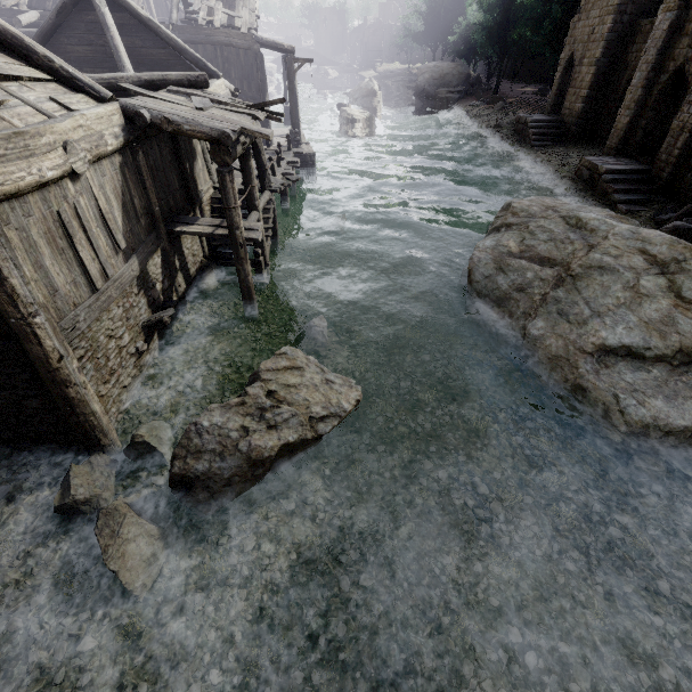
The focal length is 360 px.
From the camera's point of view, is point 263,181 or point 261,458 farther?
point 263,181

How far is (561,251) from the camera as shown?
34.6ft

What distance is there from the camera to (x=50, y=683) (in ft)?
16.3

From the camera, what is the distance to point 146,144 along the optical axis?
9152 mm

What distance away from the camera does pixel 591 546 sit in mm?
6776

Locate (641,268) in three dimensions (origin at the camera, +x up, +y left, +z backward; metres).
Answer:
(1.88, -7.13, -8.94)

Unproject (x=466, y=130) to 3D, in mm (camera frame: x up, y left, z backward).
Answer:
(19598, -10943, -33013)

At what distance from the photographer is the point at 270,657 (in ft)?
17.8

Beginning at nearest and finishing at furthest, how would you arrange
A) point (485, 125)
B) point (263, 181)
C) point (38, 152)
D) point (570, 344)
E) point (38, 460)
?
point (38, 152) → point (38, 460) → point (570, 344) → point (263, 181) → point (485, 125)

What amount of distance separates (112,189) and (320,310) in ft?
21.3

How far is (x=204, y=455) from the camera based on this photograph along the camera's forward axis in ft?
21.2

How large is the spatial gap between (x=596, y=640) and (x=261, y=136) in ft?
39.3

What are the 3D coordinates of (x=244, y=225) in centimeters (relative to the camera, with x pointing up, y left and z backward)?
(356, 299, -1058)

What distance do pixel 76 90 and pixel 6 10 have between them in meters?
20.8

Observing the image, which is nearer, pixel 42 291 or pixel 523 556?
pixel 42 291

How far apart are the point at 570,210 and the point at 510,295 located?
357 centimetres

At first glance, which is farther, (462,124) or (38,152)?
(462,124)

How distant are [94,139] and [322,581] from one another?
371 inches

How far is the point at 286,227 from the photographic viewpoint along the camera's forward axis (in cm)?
1722

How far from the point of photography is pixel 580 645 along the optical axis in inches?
224

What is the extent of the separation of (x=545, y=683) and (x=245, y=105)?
48.9ft

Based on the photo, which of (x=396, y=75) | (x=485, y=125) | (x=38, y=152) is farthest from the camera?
(x=396, y=75)

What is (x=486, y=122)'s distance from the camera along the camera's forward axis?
33.9 m
